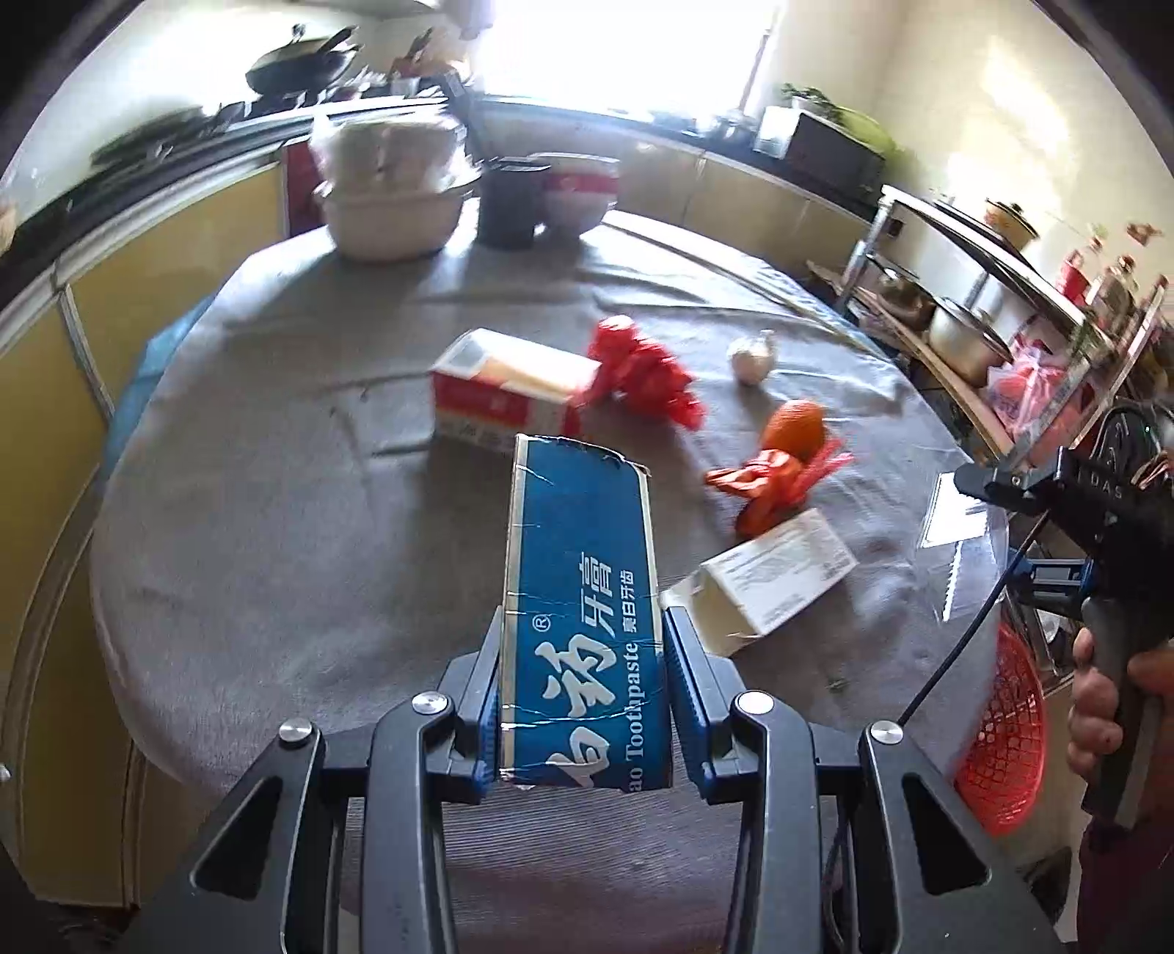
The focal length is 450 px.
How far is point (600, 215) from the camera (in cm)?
48.8
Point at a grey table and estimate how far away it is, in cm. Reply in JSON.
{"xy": [257, 514], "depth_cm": 19.0}
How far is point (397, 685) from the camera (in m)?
0.161
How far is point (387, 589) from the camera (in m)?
0.186
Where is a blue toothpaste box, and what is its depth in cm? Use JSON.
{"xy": [580, 588], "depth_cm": 10.6}
